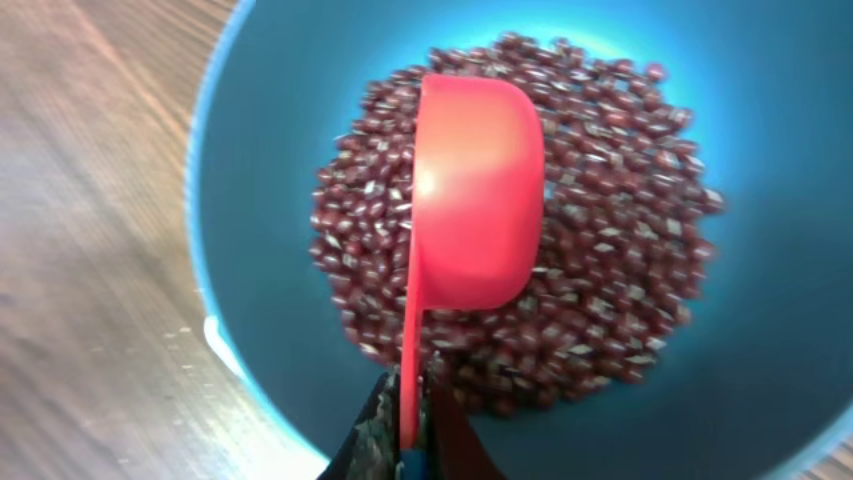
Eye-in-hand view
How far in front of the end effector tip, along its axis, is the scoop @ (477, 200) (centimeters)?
The scoop @ (477, 200) is 1.5 centimeters ahead.
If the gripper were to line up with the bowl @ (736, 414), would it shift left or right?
The bowl @ (736, 414)? right.
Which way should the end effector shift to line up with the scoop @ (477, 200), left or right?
Confirmed: right.
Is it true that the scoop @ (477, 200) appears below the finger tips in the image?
No.
